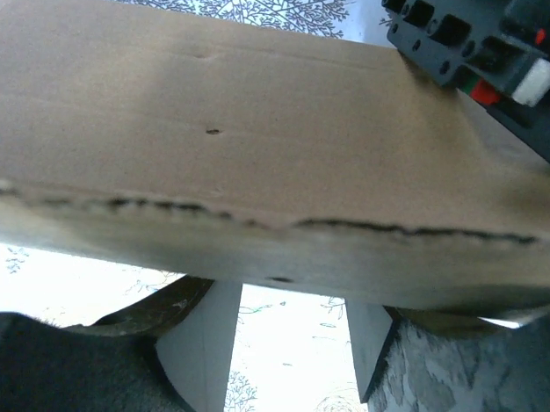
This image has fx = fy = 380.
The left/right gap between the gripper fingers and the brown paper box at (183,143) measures 0.8 in to the left.
